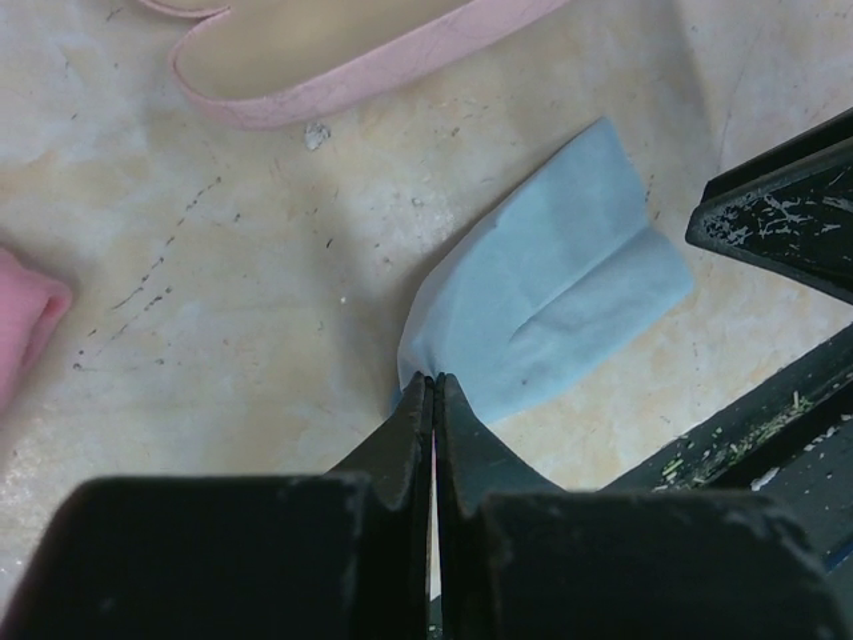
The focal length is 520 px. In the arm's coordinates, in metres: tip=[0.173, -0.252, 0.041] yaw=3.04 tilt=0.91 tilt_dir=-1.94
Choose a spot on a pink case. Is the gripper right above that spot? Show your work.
Pink case: at (467, 30)
Where the gripper would land: (407, 376)
Error right in the picture: about 0.000 m
Error up in the picture: about 0.090 m
Picture right, in the arm's axes = (cos(yaw), sin(yaw)) = (cos(3.04), sin(3.04)) = (-0.995, 0.101)
Picture up, in the arm's axes = (-sin(yaw), cos(yaw)) = (-0.101, -0.995)
Move = error right * picture right + error up * picture up = 0.000 * (-0.995, 0.101) + 0.090 * (-0.101, -0.995) = (-0.009, -0.090) m
Goal = tip + move = (0.173, -0.252) + (-0.009, -0.090) = (0.164, -0.342) m
Length of the move = sqrt((-0.009)^2 + (-0.090)^2) = 0.090 m
Lined up (within 0.02 m)? 0.090 >= 0.02, so no
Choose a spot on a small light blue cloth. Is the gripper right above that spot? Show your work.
Small light blue cloth: at (564, 274)
Where the gripper would land: (407, 376)
Error right in the picture: about 0.060 m
Error up in the picture: about 0.036 m
Picture right, in the arm's axes = (cos(yaw), sin(yaw)) = (cos(3.04), sin(3.04)) = (-0.995, 0.101)
Picture up, in the arm's axes = (-sin(yaw), cos(yaw)) = (-0.101, -0.995)
Move = error right * picture right + error up * picture up = 0.060 * (-0.995, 0.101) + 0.036 * (-0.101, -0.995) = (-0.063, -0.030) m
Goal = tip + move = (0.173, -0.252) + (-0.063, -0.030) = (0.110, -0.282) m
Length of the move = sqrt((-0.063)^2 + (-0.030)^2) = 0.070 m
Lined up (within 0.02 m)? 0.070 >= 0.02, so no
